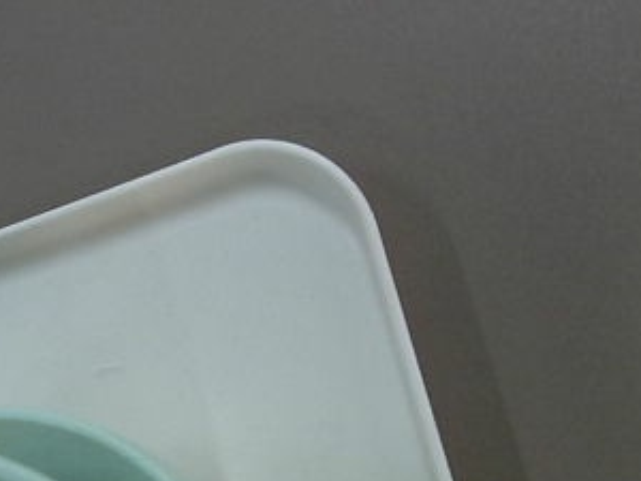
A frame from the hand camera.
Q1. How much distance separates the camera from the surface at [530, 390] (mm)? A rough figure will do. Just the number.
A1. 264

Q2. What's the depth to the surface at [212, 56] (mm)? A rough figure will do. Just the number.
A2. 294

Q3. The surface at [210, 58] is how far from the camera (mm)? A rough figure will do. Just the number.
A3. 294

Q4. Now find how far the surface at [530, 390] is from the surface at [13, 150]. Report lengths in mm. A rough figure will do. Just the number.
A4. 170

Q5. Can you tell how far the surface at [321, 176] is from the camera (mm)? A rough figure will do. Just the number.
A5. 273

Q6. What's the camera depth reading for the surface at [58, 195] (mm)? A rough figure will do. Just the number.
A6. 300

